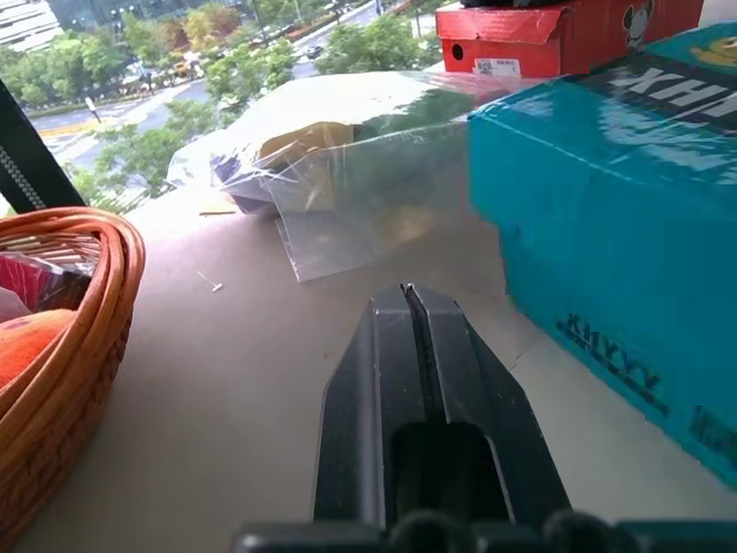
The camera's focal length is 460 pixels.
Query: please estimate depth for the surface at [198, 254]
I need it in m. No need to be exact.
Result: 0.36 m
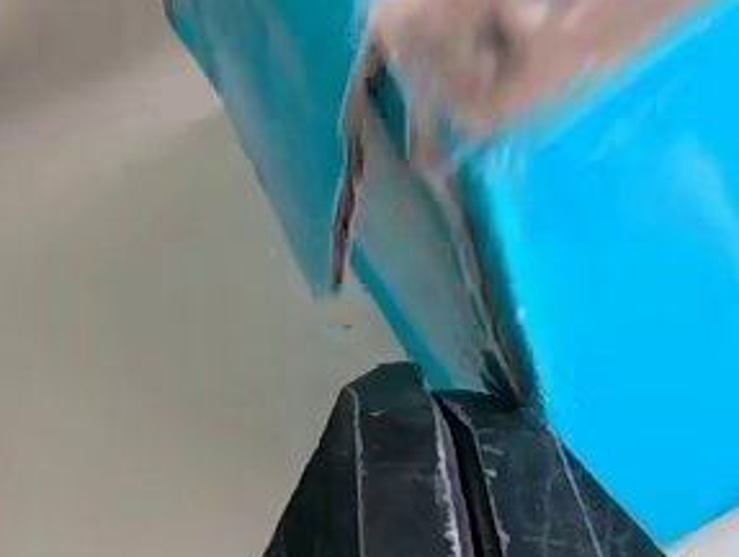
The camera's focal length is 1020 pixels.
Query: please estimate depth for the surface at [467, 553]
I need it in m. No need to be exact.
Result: 0.07 m
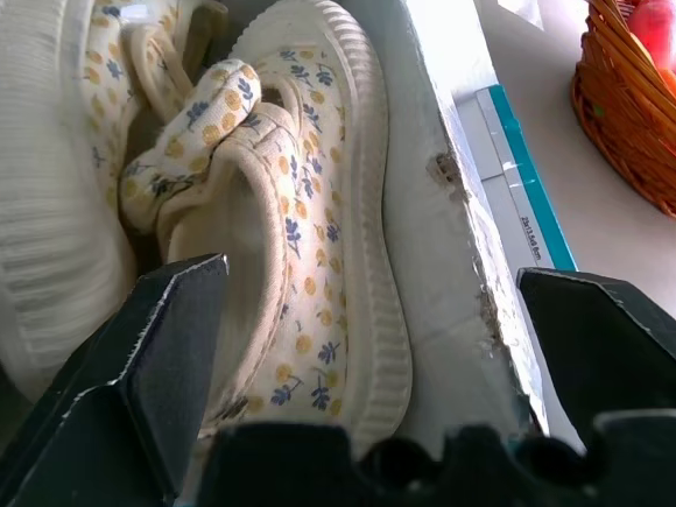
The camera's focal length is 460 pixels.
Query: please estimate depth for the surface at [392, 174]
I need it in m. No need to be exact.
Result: 0.16 m
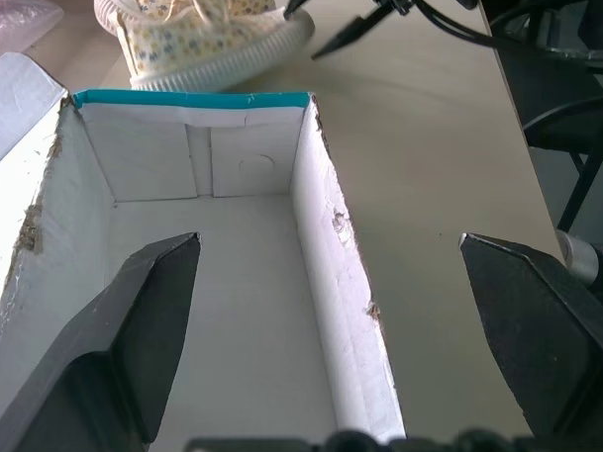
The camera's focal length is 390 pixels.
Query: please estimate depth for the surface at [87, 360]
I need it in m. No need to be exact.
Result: 0.06 m
